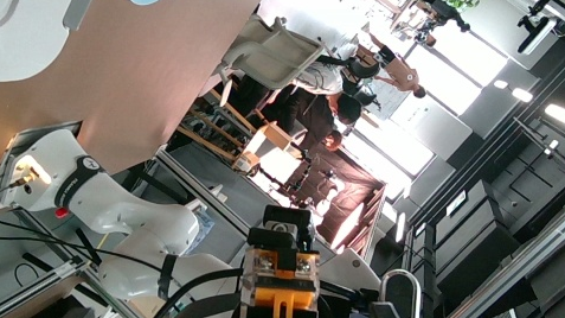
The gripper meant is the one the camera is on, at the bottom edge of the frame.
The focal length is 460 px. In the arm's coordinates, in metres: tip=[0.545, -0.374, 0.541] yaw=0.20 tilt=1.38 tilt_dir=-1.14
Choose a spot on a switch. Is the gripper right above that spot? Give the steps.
Switch: pixel (281, 303)
Going straight down, the gripper lands: above the image
Error right in the image: about 0.011 m
Error up in the image: about -0.034 m
Image right, in the arm's axes = (cos(yaw), sin(yaw)) = (cos(0.20), sin(0.20)) = (0.980, 0.199)
Image up, in the arm's axes = (-sin(yaw), cos(yaw)) = (-0.199, 0.980)
Move = error right * image right + error up * image up = 0.011 * (0.980, 0.199) + (-0.034) * (-0.199, 0.980) = (0.018, -0.031) m
New position = tip + move = (0.545, -0.374) + (0.018, -0.031) = (0.563, -0.405) m
Length of the move = sqrt(0.018^2 + (-0.031)^2) = 0.036 m
Lined up (within 0.02 m)? 0.036 >= 0.02, so no
